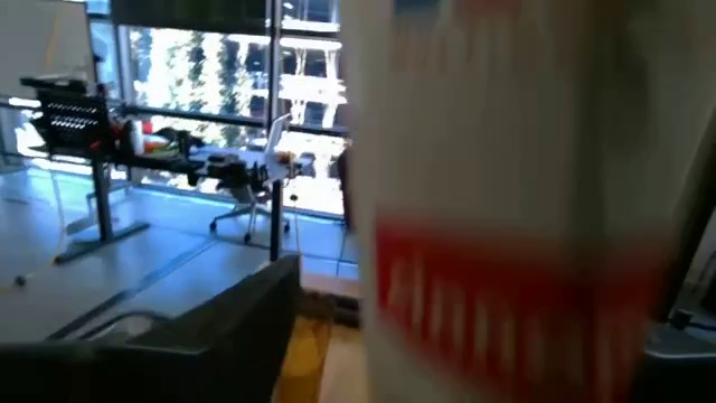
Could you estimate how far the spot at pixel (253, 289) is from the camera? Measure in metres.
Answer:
about 0.080 metres
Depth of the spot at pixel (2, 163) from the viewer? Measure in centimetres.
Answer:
about 364.5 centimetres
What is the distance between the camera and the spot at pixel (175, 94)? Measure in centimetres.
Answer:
about 364.2 centimetres
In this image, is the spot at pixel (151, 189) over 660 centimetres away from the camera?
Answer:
no
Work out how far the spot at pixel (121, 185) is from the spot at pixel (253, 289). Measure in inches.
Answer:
about 182.9 inches
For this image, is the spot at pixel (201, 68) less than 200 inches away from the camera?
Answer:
yes
